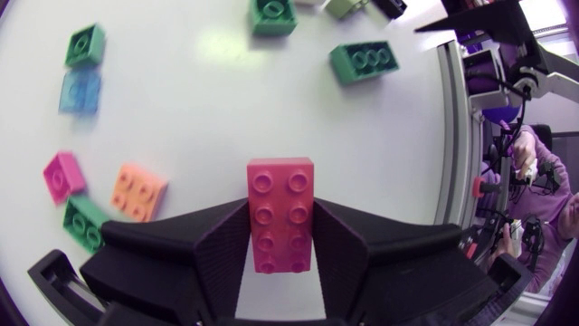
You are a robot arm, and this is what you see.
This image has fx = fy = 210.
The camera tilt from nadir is 19 deg.
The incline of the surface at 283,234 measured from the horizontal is 16 deg.
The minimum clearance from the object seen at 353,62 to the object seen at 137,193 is 14.6 cm.
